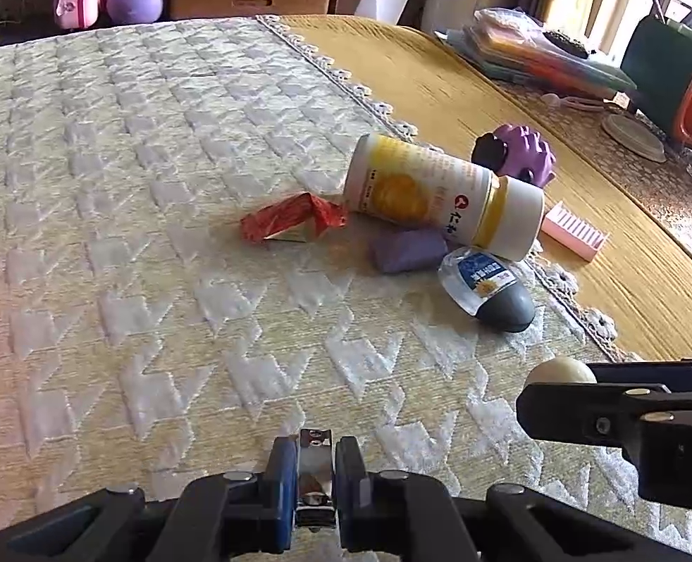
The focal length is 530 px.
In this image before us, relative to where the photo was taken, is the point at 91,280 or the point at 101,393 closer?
the point at 101,393

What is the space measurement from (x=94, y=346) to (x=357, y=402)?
0.372 ft

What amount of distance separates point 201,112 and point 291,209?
15.6 centimetres

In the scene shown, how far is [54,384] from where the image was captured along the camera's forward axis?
0.187 meters

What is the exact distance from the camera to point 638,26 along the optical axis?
0.556m

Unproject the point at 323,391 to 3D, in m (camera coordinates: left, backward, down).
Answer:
(0.009, -0.212, 0.045)

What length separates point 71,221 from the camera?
0.848 ft

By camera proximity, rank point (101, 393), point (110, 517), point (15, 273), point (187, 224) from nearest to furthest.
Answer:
point (110, 517) → point (101, 393) → point (15, 273) → point (187, 224)

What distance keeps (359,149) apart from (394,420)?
144 millimetres

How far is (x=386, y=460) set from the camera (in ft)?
0.633

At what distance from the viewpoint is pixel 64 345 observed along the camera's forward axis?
0.660ft

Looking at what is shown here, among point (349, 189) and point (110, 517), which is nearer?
point (110, 517)

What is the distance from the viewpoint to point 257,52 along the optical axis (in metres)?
0.475

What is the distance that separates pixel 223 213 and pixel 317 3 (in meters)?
1.520

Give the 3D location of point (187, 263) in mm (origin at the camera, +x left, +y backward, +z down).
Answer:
(77, -250, -9)

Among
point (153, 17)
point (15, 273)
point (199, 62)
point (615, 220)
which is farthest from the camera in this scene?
point (153, 17)

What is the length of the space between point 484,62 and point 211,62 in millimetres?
304

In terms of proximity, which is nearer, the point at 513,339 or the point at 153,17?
the point at 513,339

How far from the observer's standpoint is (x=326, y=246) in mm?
278

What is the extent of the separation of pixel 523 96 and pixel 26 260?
20.09 inches

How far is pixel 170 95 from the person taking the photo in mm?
381

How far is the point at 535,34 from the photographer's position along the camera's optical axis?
0.569 meters

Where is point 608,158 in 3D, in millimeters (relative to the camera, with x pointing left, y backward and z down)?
(-261, -471, -125)
